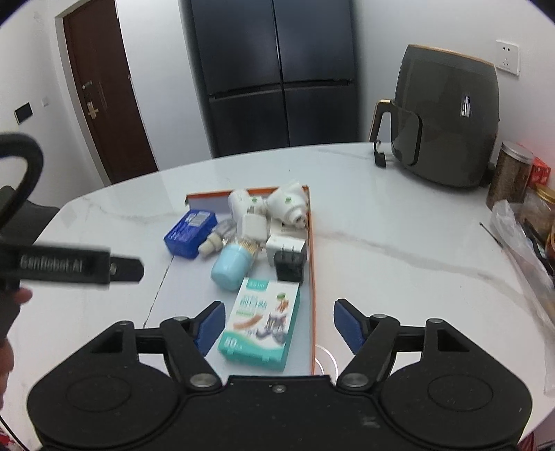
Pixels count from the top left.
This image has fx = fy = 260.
Prompt: I'd like the distance from the camera to the black plug located at (290,265). (in cm)
Response: The depth is 33.5 centimetres.

Prompt: Now find how far the black plug located at (290,265) is from the orange-edged tray located at (311,250). (in cm)
Response: About 3.6 centimetres, straight-line.

Prompt: How far is the dark air fryer located at (447,125) located from the white marble table located at (382,222) in cm?
Response: My estimate is 24.4 centimetres.

Prompt: Quick one: the teal box located at (260,323) nearer the lens than the blue box located at (190,233)? Yes or no?
Response: Yes.

Prompt: does the dark air fryer located at (447,125) sit further than 87 centimetres away from the lens
Yes or no?
Response: No.

Prompt: Say how far point (110,133) is from the light blue container located at (231,265). (in cm)
Response: It comes to 254.5 centimetres.

